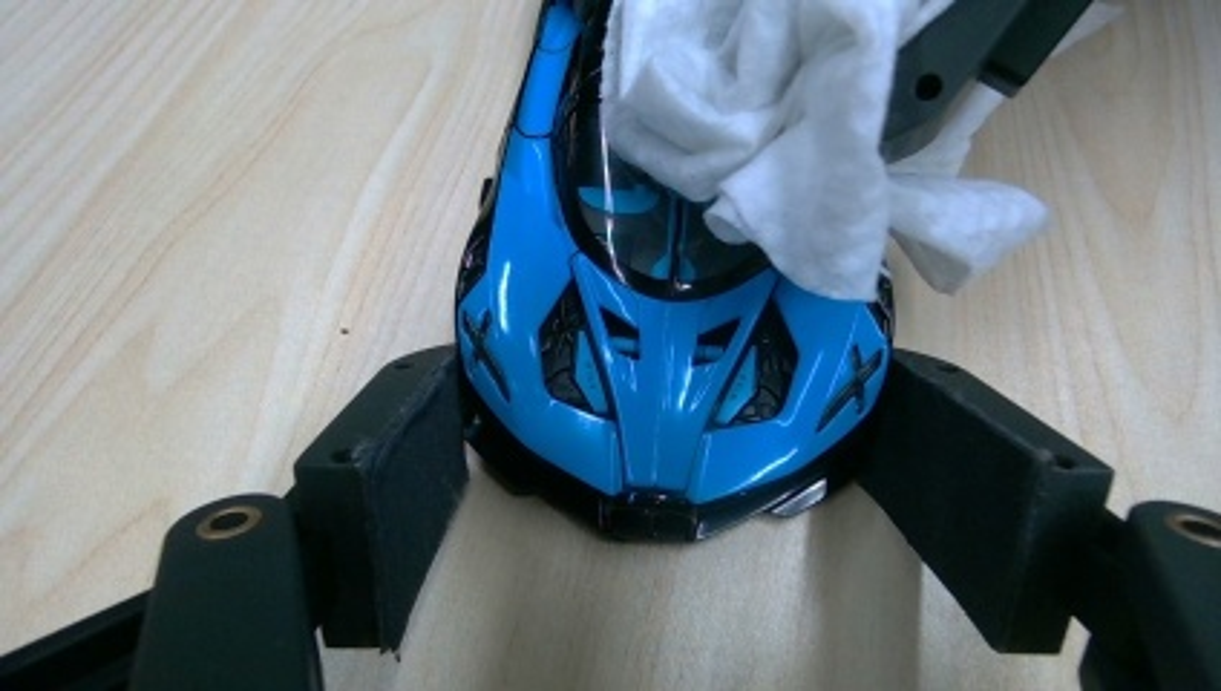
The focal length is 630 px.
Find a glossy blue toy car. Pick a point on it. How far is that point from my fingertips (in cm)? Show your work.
Where the fingertips would meet: pixel (667, 381), depth ≈ 11.2 cm
Glossy blue toy car: pixel (672, 381), depth ≈ 8.0 cm
Forward = object depth - fingertip depth = 8.0 - 11.2 = -3.2 cm
Right of the fingertips ≈ -0.2 cm
Down from the fingertips ≈ -0.2 cm
Straight-line distance = √(forward² + right² + down²) = √((-3.2)² + (-0.2)² + (-0.2)²) = 3.2 cm
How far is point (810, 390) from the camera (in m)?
0.080
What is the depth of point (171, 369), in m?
0.119
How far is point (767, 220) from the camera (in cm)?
6.4
